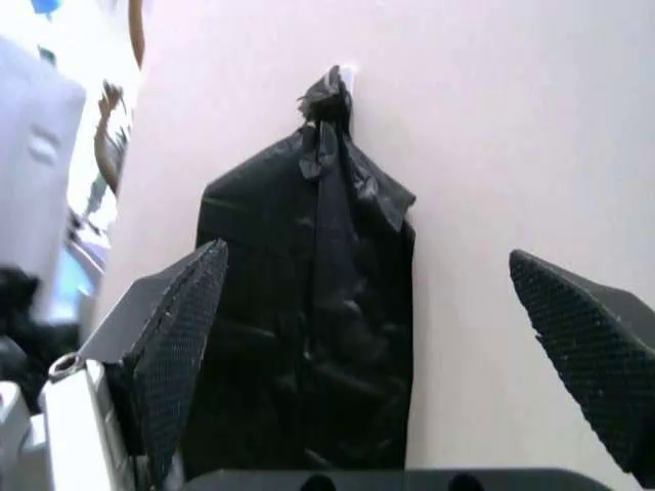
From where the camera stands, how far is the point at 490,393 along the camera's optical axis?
354 millimetres

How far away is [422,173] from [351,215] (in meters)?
0.100

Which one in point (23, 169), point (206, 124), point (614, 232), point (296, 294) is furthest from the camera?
point (23, 169)

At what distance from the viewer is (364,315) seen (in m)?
0.396

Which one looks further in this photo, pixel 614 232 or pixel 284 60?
pixel 284 60

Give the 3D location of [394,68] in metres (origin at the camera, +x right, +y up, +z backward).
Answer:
(0.099, 0.191, -0.466)

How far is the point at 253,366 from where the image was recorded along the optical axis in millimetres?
464

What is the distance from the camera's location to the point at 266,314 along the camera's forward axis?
1.511 feet

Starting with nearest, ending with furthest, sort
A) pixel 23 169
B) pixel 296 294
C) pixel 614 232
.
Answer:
pixel 614 232 → pixel 296 294 → pixel 23 169

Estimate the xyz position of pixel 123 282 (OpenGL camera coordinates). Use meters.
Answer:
(-0.427, -0.054, -0.701)

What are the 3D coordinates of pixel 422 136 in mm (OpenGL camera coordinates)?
(127, 110, -432)

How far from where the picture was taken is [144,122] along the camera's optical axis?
74.6cm

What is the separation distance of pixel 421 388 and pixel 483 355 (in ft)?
0.248

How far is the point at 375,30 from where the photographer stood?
19.31 inches

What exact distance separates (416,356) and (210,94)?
0.529 m

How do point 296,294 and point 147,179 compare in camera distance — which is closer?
point 296,294

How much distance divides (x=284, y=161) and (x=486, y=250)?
0.900 feet

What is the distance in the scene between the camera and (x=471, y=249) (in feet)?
1.264

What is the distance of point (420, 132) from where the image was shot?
435 mm

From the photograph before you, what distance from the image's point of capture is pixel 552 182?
0.355 meters

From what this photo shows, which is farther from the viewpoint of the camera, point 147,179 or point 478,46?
point 147,179

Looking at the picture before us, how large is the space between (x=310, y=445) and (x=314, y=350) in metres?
0.089

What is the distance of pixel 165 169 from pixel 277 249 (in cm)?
36.9
